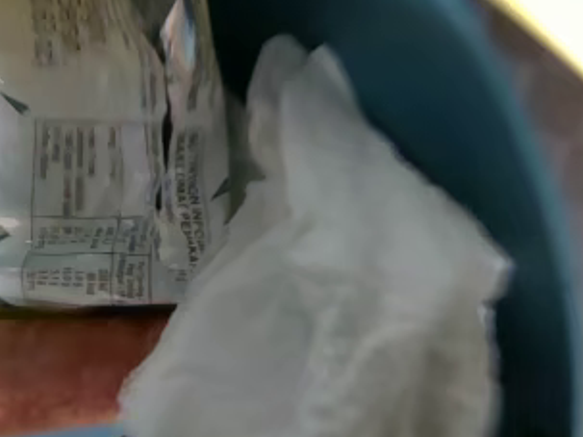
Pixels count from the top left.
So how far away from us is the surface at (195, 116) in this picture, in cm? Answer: 11.4 cm
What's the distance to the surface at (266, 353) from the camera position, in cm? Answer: 9.8 cm
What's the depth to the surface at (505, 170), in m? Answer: 0.096 m
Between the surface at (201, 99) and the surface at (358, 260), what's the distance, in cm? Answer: 4.1 cm
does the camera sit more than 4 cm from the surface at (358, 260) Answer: yes
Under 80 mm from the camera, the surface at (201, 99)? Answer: no
